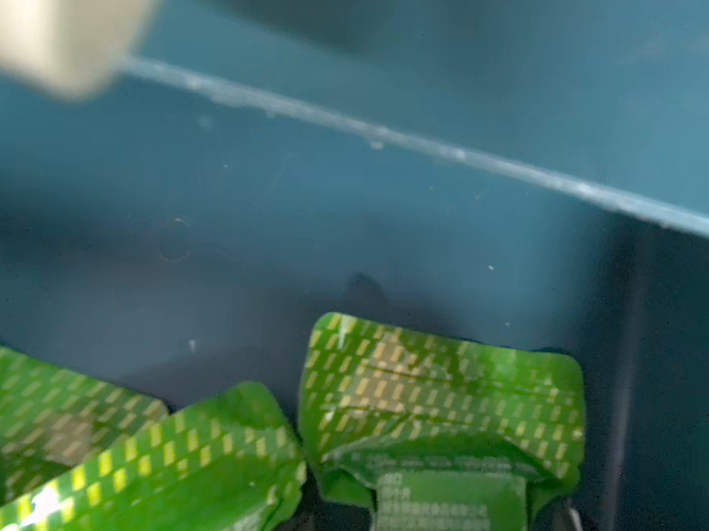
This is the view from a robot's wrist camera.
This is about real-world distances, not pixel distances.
The Euclidean distance from the spot at pixel (181,303) to the spot at pixel (341,297) measures 3.9 cm.
Measured from the camera, the spot at pixel (181,303) is 13.7 cm away.
From where the picture was taken, the spot at pixel (98,284) is about 13.7 cm away.
From where the picture was taken, the spot at pixel (319,353) is about 11.9 cm away.
Given the spot at pixel (403,495) and the spot at pixel (194,266), the farther one from the lens is the spot at pixel (194,266).
